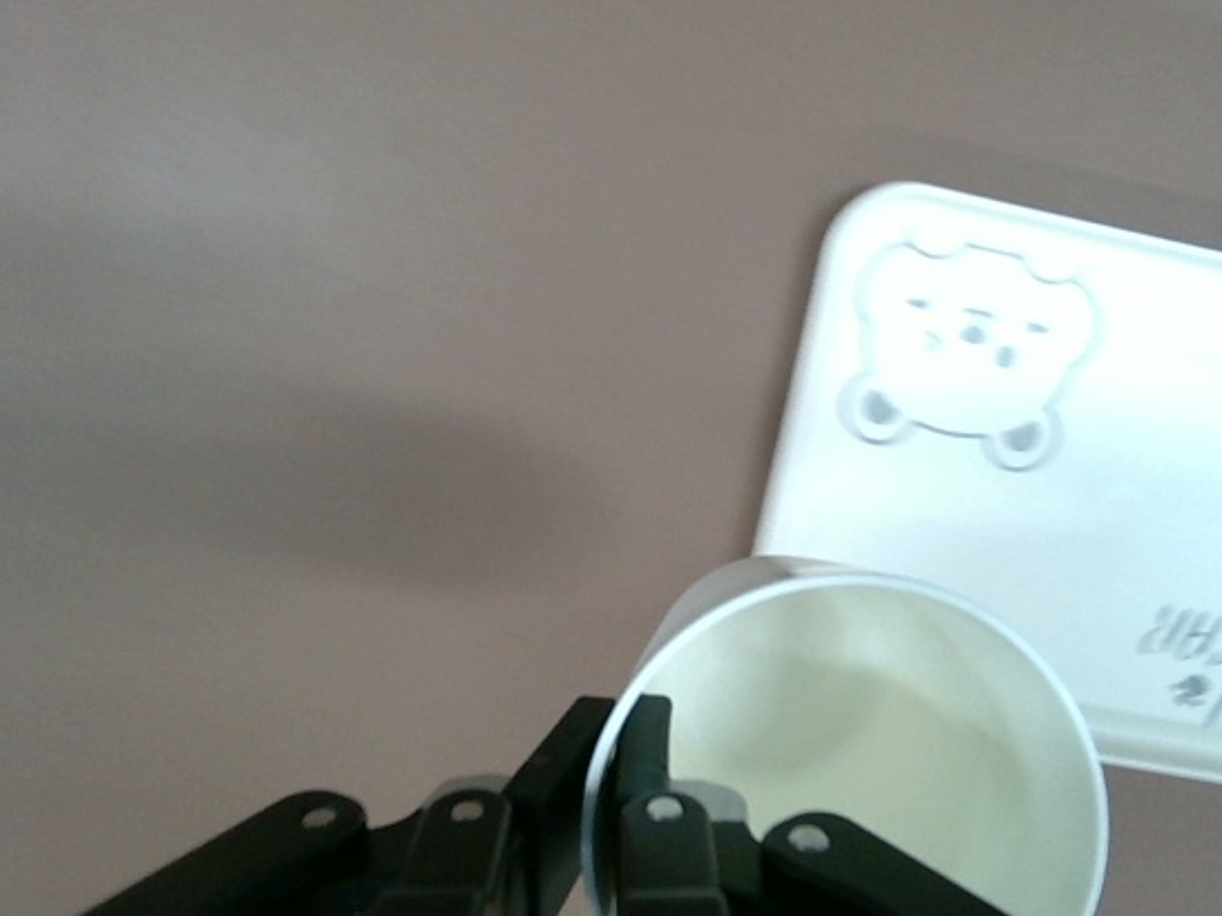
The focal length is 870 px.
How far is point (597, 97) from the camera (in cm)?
33.7
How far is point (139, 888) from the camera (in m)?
0.10
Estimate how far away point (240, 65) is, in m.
0.33
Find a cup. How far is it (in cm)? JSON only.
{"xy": [867, 695], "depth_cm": 19.7}
